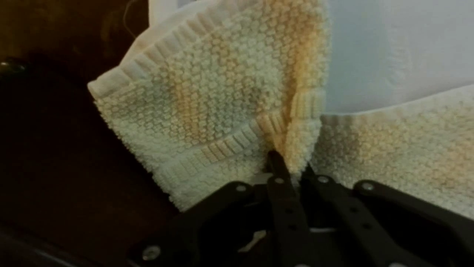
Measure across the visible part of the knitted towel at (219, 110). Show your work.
True span ≈ 13.1 cm
Edge pixels: (140, 161), (329, 40)
Apparent span = √((329 − 140)² + (161 − 40)²) = 224 px
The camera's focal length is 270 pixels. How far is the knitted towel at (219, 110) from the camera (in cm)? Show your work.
Depth = focal length × true span / apparent span = 270 × 13.1 / 224 = 15.8 cm
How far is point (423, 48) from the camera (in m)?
0.15
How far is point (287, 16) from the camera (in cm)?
14.0
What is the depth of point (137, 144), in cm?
16.8
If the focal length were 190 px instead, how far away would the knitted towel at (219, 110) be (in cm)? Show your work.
Depth = focal length × true span / apparent span = 190 × 13.1 / 224 = 11.1 cm
